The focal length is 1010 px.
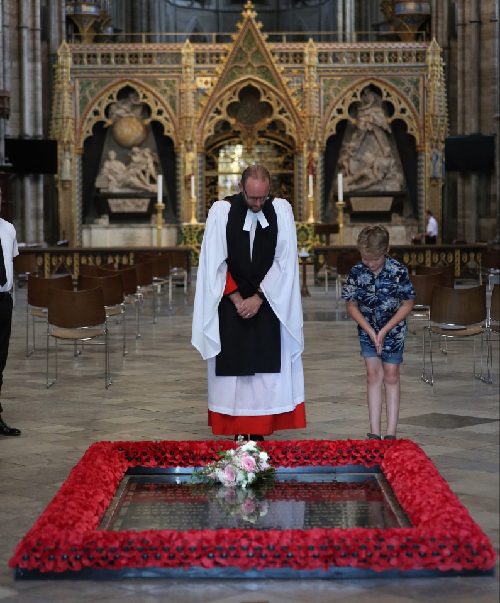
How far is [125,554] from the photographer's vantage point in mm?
4254

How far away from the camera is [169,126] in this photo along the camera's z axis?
25.5 meters

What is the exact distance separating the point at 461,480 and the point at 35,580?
2.50 meters

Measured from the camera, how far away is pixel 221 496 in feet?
17.1

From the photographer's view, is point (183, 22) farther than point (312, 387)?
Yes

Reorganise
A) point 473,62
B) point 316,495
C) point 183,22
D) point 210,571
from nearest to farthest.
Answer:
point 210,571
point 316,495
point 473,62
point 183,22

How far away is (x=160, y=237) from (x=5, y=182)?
347 cm

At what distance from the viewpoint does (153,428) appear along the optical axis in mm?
7324

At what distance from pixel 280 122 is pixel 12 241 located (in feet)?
64.2

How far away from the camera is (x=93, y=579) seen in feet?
14.0

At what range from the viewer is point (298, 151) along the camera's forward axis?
25578mm

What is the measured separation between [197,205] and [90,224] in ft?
9.46

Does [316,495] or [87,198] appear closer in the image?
[316,495]

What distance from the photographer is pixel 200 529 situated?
4648 millimetres

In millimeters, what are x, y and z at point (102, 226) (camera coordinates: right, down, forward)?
(-3837, -1959, 26094)

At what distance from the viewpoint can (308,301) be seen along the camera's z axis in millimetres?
17828

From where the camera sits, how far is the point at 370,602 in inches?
155

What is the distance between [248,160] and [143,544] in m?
24.3

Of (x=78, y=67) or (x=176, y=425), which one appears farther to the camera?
(x=78, y=67)

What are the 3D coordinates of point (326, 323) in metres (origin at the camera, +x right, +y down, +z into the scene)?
(1.11, 0.32, 14.48)

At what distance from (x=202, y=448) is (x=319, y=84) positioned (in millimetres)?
20746

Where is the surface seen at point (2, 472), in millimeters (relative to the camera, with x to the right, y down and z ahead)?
(-1496, 1033, 6066)

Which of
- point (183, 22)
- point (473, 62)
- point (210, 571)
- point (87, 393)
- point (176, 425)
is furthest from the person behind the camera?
point (183, 22)
